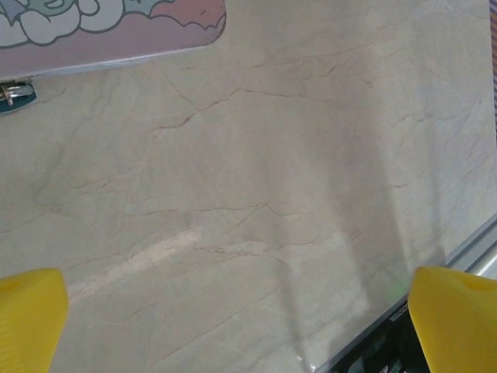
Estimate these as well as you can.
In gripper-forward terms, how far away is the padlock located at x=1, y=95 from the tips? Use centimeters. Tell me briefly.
7.7 cm in the pointing direction.
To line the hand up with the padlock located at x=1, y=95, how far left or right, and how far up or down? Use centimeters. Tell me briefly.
The offset is 9.6 cm left and 2.5 cm up.
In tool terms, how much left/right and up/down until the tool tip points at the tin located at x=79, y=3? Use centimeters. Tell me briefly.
5.3 cm left and 6.1 cm up, then it's aligned.
